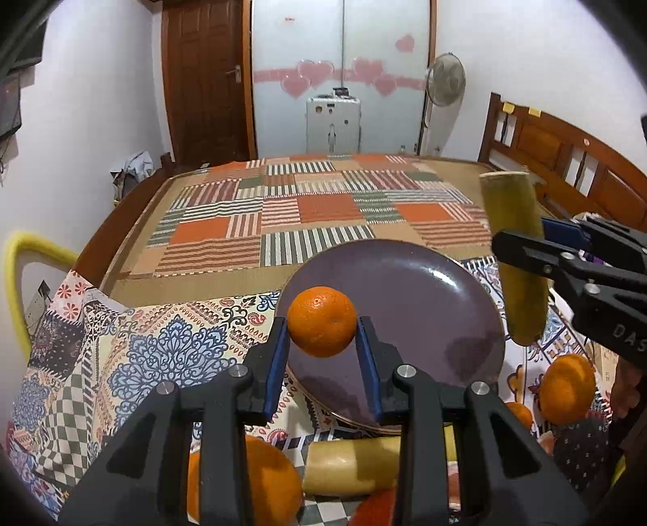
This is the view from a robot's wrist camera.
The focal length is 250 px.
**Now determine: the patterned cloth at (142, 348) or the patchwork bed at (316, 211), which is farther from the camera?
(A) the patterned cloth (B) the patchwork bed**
(B) the patchwork bed

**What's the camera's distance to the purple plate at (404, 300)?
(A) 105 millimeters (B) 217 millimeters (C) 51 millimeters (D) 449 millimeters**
(B) 217 millimeters

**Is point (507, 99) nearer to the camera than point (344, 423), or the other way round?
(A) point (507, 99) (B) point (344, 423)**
(B) point (344, 423)

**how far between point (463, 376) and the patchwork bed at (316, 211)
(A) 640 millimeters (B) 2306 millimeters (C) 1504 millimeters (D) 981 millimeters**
(A) 640 millimeters

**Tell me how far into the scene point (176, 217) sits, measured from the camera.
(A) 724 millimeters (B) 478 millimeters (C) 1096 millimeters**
(A) 724 millimeters

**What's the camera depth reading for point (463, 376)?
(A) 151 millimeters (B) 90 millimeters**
(A) 151 millimeters

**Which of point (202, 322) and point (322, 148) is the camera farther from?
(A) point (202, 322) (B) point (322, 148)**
(B) point (322, 148)

